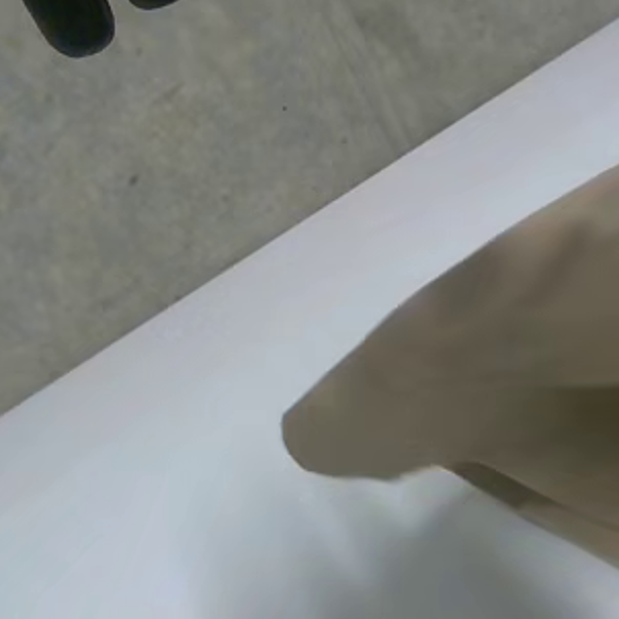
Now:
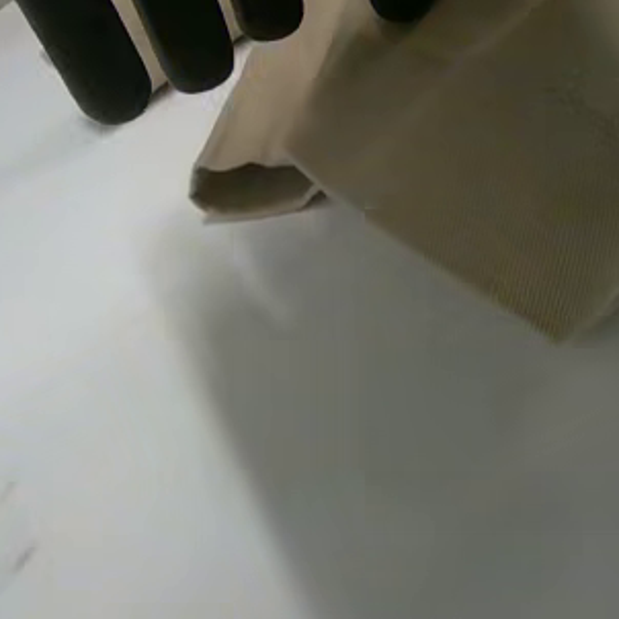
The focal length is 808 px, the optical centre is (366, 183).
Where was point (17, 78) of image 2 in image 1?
[226, 392]
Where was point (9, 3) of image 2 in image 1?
[195, 292]
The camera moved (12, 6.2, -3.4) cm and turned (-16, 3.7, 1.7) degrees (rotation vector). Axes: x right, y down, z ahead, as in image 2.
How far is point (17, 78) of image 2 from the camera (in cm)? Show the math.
Match in image 1: (226, 392)
Lens distortion: small
Without the rotation = (226, 392) rotated by (16, -3.7, -1.7) degrees = (180, 168)
Shift in x = 180 - 17 = 163 px
Pixels from centre = 180 - 366 = -186 px
Depth = (focal length * move right - pixels from centre * move ahead) / shift = (808 * 12 - (-186) * (-3.4)) / 163 = (9696 - 632.4) / 163 = 9063.6 / 163 = 55.6 cm
